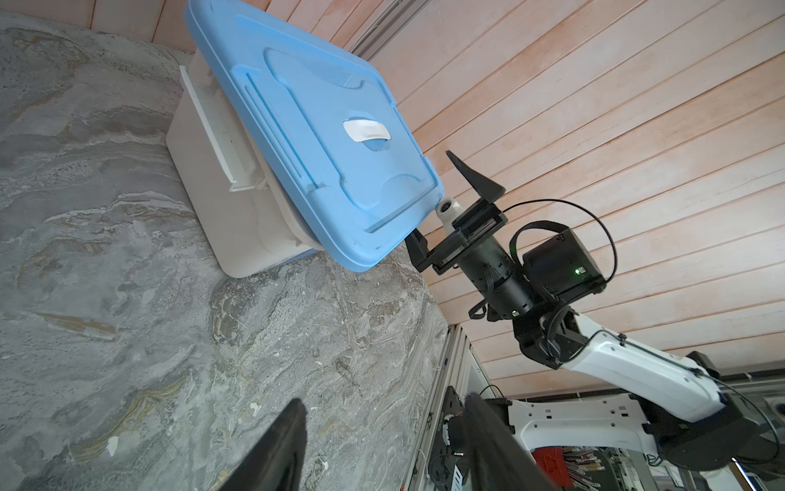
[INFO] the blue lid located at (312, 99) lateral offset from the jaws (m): left by 0.067
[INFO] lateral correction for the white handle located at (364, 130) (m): left by 0.019
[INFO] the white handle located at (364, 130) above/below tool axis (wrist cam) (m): up by 0.064
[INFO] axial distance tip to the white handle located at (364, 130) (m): 0.281
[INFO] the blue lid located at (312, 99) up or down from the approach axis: up
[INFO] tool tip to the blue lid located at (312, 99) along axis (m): 0.242
